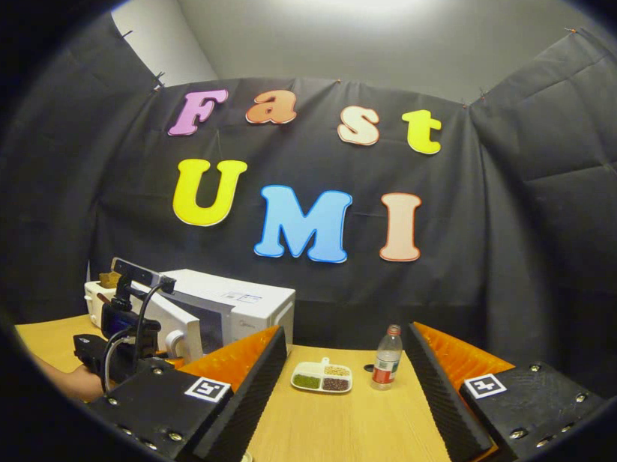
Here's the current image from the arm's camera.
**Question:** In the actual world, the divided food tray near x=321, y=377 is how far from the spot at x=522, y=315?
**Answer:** The distance separating the divided food tray near x=321, y=377 and the spot at x=522, y=315 is roughly 0.655 m.

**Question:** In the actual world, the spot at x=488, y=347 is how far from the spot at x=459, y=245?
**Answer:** The distance separating the spot at x=488, y=347 and the spot at x=459, y=245 is roughly 0.465 m.

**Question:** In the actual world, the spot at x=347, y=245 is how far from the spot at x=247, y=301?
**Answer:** The distance separating the spot at x=347, y=245 and the spot at x=247, y=301 is roughly 0.454 m.

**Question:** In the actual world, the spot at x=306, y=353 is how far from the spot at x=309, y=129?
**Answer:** The distance separating the spot at x=306, y=353 and the spot at x=309, y=129 is roughly 0.976 m.

